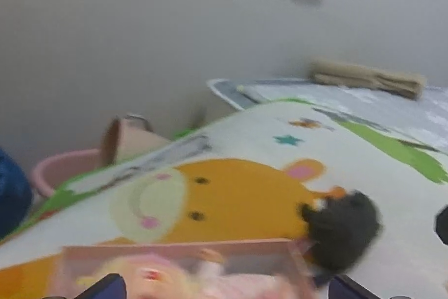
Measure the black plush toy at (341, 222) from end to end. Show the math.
True size ~ 7.1 cm
Endpoints: (336, 198), (352, 265)
Size in the image = sqrt((352 - 336)**2 + (265 - 198)**2) = 69 px
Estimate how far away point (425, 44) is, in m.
1.372
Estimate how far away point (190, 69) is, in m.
1.099
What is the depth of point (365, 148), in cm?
57.3
